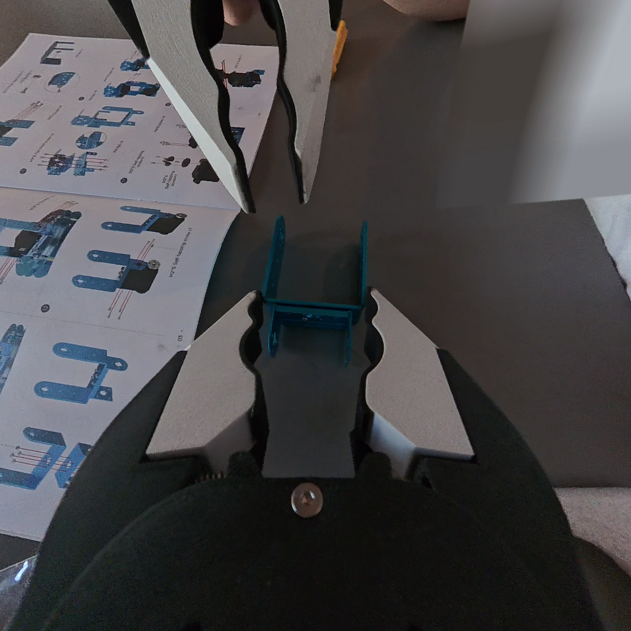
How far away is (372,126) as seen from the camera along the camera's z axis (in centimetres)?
22.4

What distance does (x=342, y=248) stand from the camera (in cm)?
18.2

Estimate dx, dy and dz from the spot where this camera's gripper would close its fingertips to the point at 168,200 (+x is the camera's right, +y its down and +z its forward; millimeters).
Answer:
(-110, -72, 47)

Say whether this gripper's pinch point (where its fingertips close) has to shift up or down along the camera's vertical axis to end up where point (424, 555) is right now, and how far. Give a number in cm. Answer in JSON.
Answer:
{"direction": "down", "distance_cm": 5.4}

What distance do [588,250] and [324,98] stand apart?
0.638 ft

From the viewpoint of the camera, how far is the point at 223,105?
0.113 m

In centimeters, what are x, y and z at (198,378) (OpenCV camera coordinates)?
(-3.6, 1.9, 8.1)

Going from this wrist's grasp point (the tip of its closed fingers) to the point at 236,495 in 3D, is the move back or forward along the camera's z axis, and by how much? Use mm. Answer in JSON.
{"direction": "back", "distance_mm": 102}

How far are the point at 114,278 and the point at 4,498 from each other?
0.123 meters

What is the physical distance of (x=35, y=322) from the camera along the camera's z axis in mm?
159

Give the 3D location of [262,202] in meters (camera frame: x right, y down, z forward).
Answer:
(-0.040, -0.085, 0.198)

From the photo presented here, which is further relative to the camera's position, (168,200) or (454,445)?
(168,200)

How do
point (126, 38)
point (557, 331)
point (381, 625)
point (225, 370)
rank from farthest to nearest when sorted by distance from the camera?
point (126, 38) > point (557, 331) > point (225, 370) > point (381, 625)

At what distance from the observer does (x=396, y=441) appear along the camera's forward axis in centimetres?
6.5

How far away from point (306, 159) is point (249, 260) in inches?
3.06

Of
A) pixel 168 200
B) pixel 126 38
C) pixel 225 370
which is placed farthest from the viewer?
pixel 126 38

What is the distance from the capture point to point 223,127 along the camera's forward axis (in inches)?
4.52

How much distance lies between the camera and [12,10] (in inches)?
12.13

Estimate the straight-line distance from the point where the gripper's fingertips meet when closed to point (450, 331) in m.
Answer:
0.086

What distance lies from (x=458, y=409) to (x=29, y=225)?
268 millimetres

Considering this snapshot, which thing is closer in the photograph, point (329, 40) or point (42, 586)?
point (42, 586)

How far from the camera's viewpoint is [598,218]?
0.180 meters

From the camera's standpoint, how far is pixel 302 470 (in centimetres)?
13.5

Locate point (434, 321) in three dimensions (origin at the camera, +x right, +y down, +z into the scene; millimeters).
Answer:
(73, 4, 162)

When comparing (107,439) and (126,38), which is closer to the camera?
(107,439)

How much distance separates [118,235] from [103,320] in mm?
59

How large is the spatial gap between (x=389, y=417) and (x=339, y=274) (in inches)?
4.68
